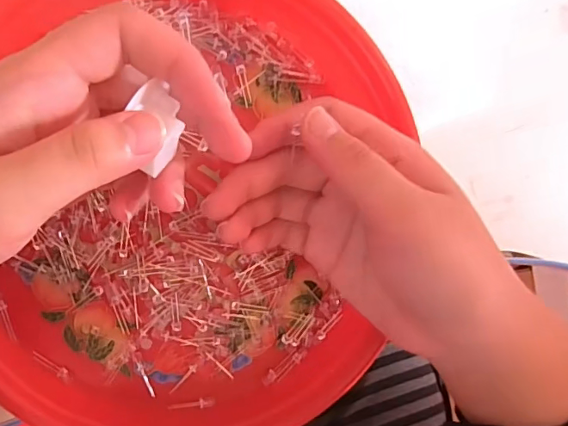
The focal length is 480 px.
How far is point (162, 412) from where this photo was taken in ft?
0.768

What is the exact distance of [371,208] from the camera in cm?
18.8

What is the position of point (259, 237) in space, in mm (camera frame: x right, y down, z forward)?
(-12, 11, 221)

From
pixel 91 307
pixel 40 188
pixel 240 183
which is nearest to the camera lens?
pixel 40 188

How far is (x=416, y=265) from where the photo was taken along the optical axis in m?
0.187

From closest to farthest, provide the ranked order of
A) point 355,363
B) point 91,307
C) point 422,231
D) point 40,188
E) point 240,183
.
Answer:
1. point 40,188
2. point 422,231
3. point 240,183
4. point 91,307
5. point 355,363

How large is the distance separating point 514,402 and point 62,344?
8.05 inches

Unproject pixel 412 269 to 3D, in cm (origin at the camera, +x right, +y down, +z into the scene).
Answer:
(4.6, 2.2, 18.8)

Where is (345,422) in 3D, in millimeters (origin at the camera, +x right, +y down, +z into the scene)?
(46, 163, 374)

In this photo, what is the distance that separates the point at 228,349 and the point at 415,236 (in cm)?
11.8

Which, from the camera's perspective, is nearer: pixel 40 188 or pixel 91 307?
pixel 40 188

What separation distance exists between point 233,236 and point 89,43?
3.71 inches

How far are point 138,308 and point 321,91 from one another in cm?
14.7

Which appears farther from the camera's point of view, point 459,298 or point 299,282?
point 299,282

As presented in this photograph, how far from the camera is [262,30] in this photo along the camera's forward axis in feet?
0.836

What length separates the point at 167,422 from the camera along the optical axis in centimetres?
23.1

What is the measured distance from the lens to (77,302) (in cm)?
22.3

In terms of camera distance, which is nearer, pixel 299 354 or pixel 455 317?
pixel 455 317

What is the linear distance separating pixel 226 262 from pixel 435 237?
0.355ft

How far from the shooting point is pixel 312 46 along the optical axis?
0.844 feet

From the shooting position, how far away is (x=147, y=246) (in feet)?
0.767

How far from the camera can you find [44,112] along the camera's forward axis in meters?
0.136

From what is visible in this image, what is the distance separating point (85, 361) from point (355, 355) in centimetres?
14.0
